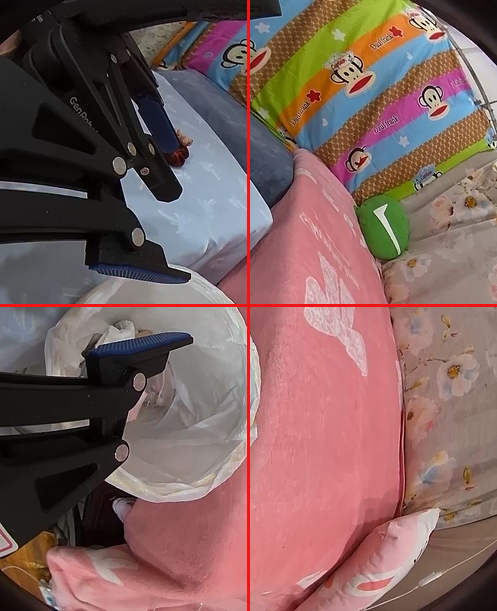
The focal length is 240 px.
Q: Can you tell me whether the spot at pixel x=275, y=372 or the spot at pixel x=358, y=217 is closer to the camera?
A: Looks like the spot at pixel x=275, y=372.
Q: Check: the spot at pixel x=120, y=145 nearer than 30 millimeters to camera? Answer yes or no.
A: no
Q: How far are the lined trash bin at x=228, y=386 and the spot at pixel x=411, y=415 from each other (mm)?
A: That's roughly 730 millimeters.
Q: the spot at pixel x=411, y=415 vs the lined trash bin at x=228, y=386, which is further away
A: The spot at pixel x=411, y=415, I'd say.
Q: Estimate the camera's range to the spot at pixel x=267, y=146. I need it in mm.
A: About 768 millimeters.
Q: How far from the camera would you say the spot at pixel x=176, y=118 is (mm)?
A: Somewhere near 410 millimeters.
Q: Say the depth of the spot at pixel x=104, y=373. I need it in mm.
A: Roughly 66 millimeters.
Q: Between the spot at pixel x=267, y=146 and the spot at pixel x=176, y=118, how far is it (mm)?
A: It comes to 478 millimeters.
